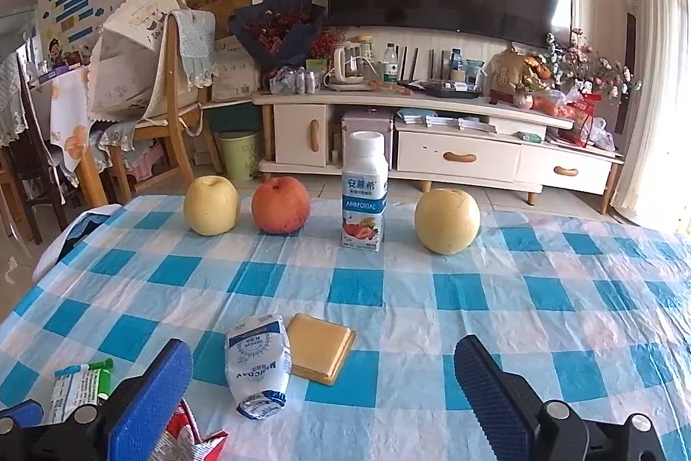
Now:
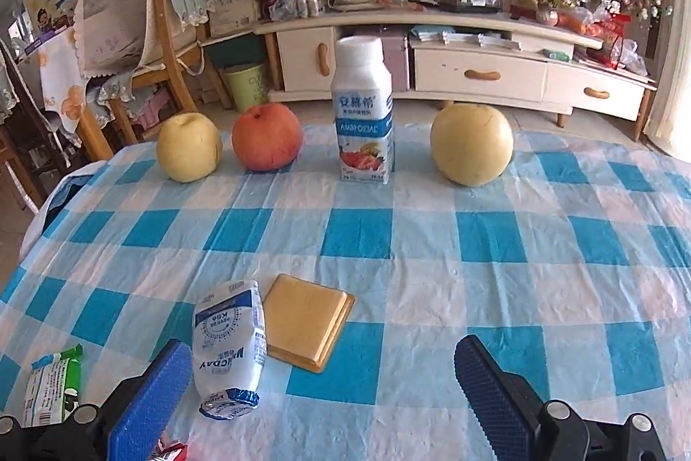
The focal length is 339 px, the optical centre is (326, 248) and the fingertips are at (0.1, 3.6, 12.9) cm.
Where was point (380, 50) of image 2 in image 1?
[382, 144]
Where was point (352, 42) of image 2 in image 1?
[361, 136]
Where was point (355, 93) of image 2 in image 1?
[361, 178]
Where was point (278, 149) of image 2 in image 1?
[292, 216]
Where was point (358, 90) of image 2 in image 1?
[364, 175]
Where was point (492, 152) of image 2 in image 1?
[462, 228]
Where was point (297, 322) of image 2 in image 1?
[313, 347]
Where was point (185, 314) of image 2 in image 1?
[214, 340]
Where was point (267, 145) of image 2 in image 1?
[283, 212]
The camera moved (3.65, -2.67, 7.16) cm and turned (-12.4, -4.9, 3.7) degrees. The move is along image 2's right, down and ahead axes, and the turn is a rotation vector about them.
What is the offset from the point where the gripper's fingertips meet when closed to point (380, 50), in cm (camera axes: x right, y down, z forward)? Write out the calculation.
In image 1: (382, 144)
Lens distortion: too large to triangulate
Estimated depth ~ 24.5 cm
Right of the camera ~ 4.5 cm
Down from the camera ~ -16.4 cm
Offset = (right, down, depth) - fingertips = (4.5, -16.4, 24.5) - (0.1, 3.6, 12.9) = (4.4, -20.0, 11.6) cm
If I closed now, would that point be between the fingertips? no
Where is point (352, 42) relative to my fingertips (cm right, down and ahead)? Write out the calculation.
In image 1: (361, 136)
Lens distortion: significant, but it mostly cancels in the depth
Without the rotation = (361, 136) rotated by (12.4, 4.9, -3.7) degrees = (385, 41)
Disparity in x = 385 - 352 = 33 px
Pixels from centre = 385 - 326 = 59 px
Depth = (focal length * move right - pixels from centre * move ahead) / disparity = (339 * 3.65 - 59 * 7.16) / 33 = (1237.35 - 422.44) / 33 = 814.91 / 33 = 24.7 cm
Right of the camera ~ 2.2 cm
Down from the camera ~ -17.3 cm
Offset = (right, down, depth) - fingertips = (2.2, -17.3, 24.7) - (0.1, 3.6, 12.9) = (2.1, -20.9, 11.8) cm
If I closed now, would that point be between the fingertips? no
